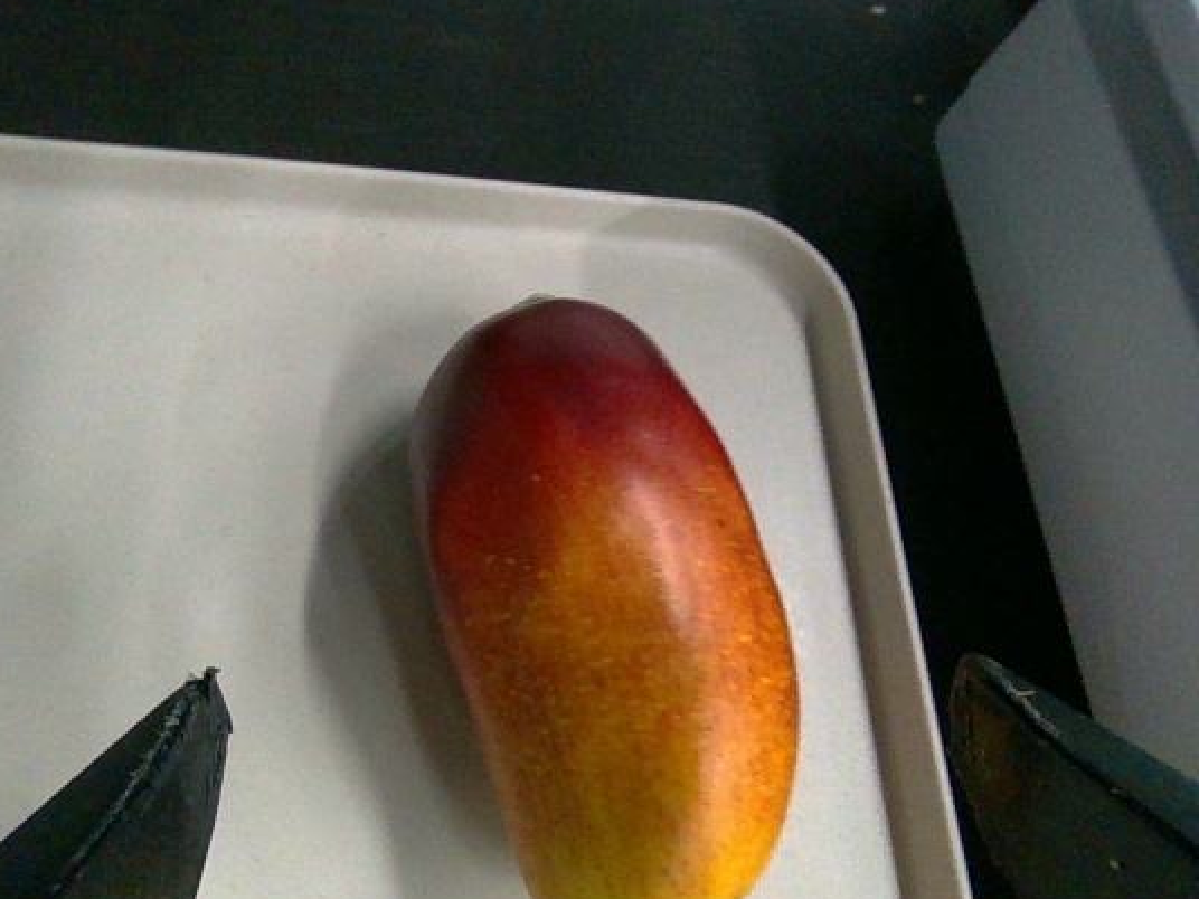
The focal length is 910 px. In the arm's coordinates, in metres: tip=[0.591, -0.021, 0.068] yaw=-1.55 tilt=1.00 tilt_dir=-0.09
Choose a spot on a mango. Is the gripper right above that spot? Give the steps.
Mango: pixel (609, 622)
Where the gripper would land: (521, 753)
Offset right in the picture ~ 0.011 m
Offset up in the picture ~ 0.017 m
Picture right, in the arm's axes = (cos(yaw), sin(yaw)) = (cos(-1.55), sin(-1.55)) = (0.021, -1.000)
Picture up, in the arm's axes = (-sin(yaw), cos(yaw)) = (1.000, 0.021)
Move = offset right * picture right + offset up * picture up = 0.011 * (0.021, -1.000) + 0.017 * (1.000, 0.021) = (0.017, -0.011) m
Goal = tip + move = (0.591, -0.021) + (0.017, -0.011) = (0.608, -0.032) m
Distance to move = sqrt(0.017**2 + (-0.011)**2) = 0.02025 m
Lined up (within 0.02 m)? 0.02025 >= 0.02, so no
